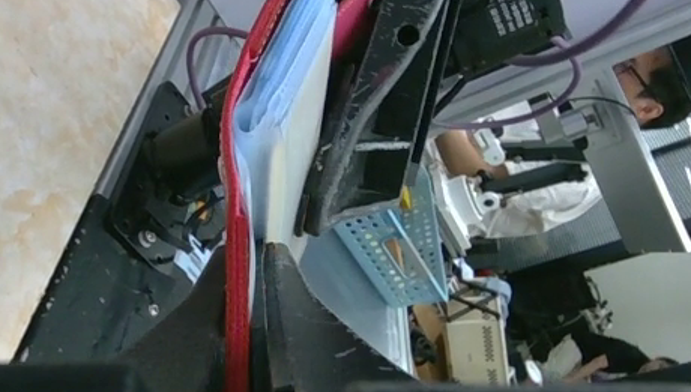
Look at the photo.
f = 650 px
What's the camera depth reading for pixel <442, 283>? No need to be exact. Reply in plain English. The camera is 0.93 meters from pixel <442, 283>.
Which has the larger depth value, pixel <565, 268> or pixel <470, 105>? Reply in plain English. Pixel <565, 268> is more distant.
how much farther is pixel <685, 340> compared to pixel <397, 343>
No need to be exact. Reply in plain English. by 3.72 meters
